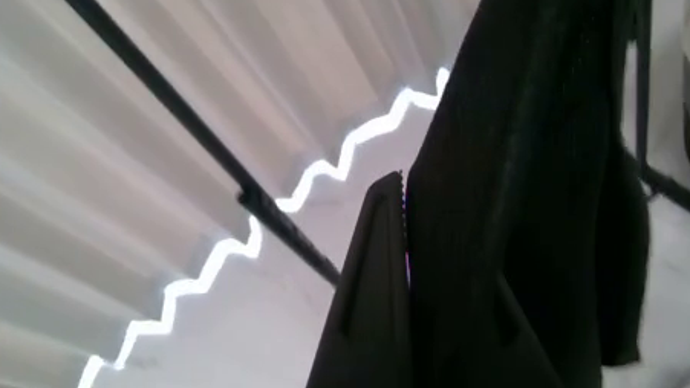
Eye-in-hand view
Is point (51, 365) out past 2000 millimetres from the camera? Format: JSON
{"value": false}

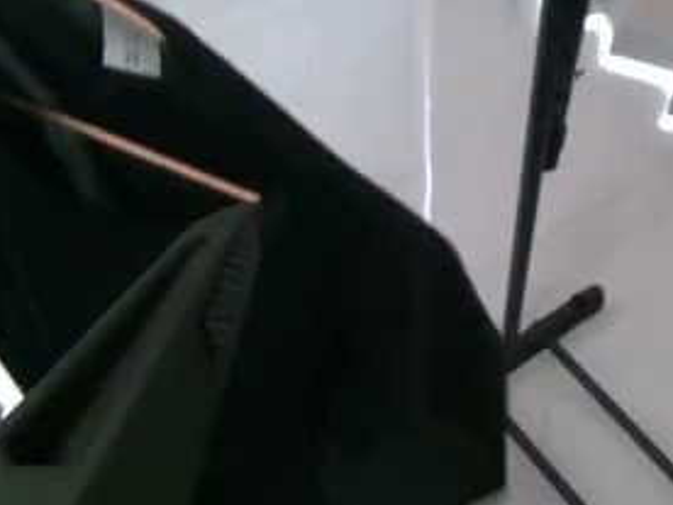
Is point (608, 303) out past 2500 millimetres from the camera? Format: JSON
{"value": false}

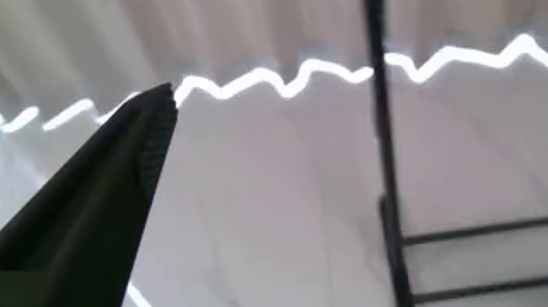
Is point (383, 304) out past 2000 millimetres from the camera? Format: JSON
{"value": false}

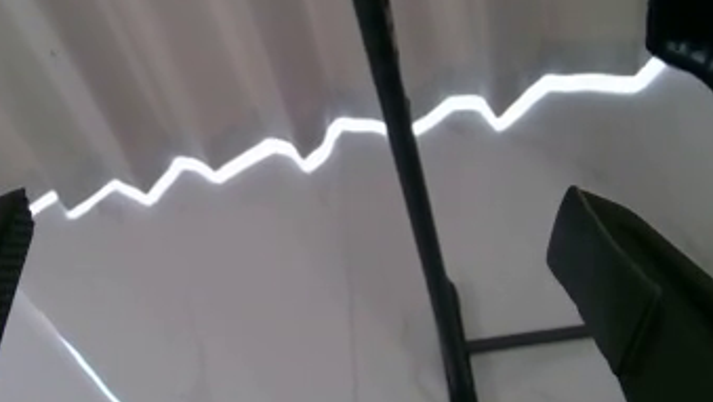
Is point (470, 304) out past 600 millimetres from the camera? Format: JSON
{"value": true}

